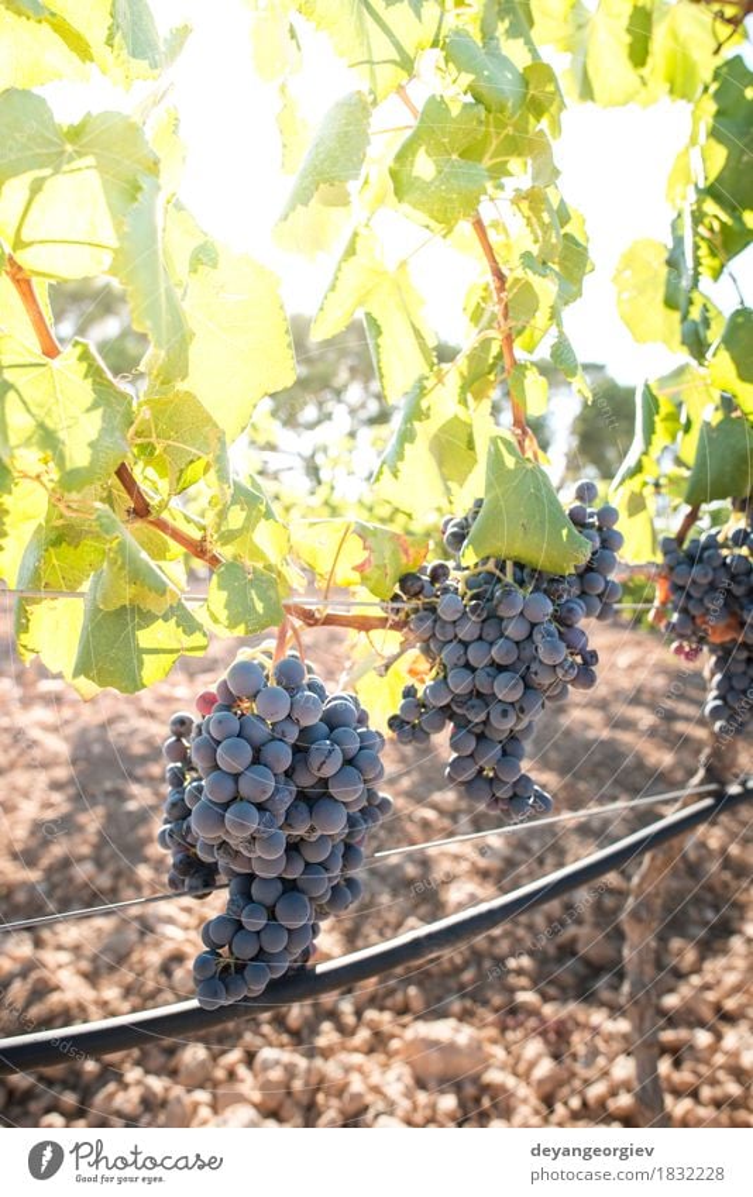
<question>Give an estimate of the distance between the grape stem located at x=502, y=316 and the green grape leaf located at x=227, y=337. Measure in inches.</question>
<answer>The distance is about 8.7 in.</answer>
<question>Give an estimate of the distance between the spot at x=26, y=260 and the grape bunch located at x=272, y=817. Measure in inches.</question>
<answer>The distance is about 11.8 in.</answer>
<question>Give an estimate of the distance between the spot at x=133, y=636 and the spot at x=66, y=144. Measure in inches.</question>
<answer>The distance is about 9.6 in.</answer>
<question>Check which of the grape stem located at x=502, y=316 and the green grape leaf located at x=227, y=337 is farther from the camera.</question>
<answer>The grape stem is further.</answer>
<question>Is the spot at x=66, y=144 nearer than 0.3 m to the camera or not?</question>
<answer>no</answer>
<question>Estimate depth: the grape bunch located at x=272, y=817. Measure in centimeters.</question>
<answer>About 66.9 cm.</answer>
